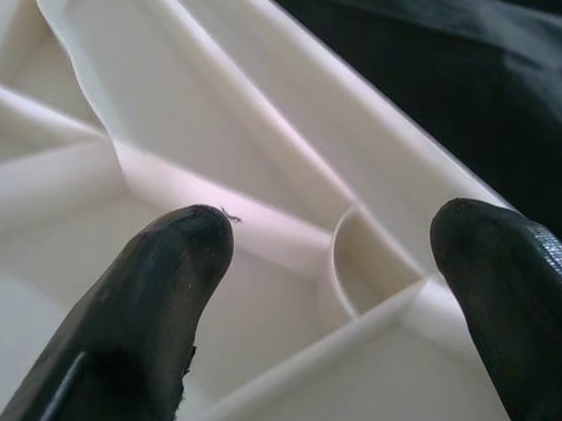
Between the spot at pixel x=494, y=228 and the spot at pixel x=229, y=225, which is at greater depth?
The spot at pixel x=229, y=225
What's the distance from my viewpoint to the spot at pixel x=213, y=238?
9.0 centimeters
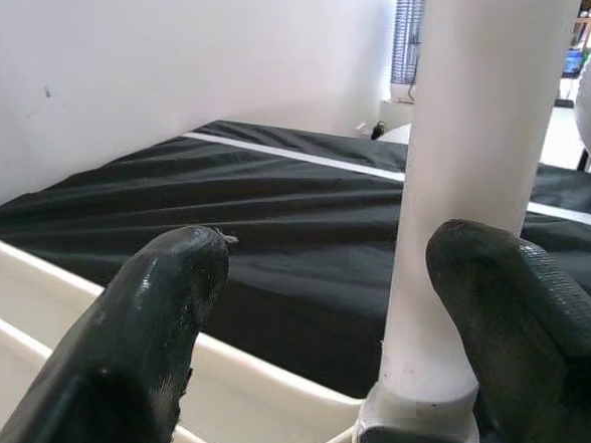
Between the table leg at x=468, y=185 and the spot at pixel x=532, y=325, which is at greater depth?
The table leg at x=468, y=185
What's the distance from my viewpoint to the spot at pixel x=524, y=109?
9.2 centimeters
